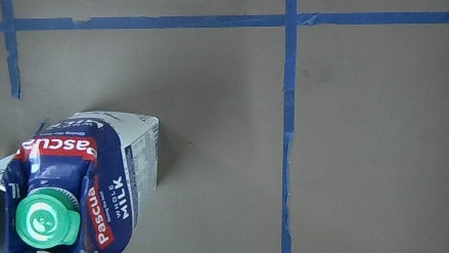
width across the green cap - 3.5 cm
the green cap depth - 25.5 cm
